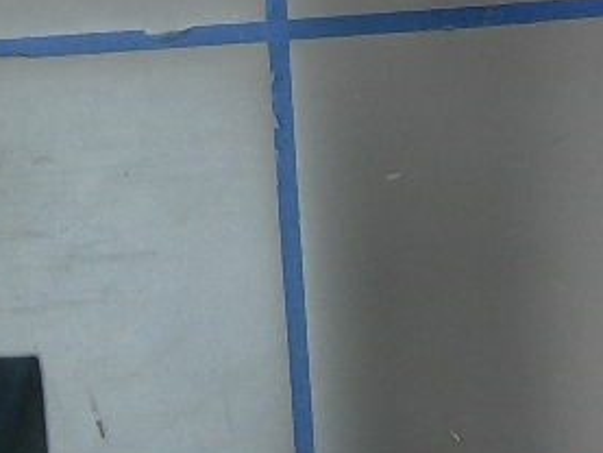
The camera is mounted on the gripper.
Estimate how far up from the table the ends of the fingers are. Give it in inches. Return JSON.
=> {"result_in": 12.9}
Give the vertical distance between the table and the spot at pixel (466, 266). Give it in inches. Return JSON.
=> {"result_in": 0.0}
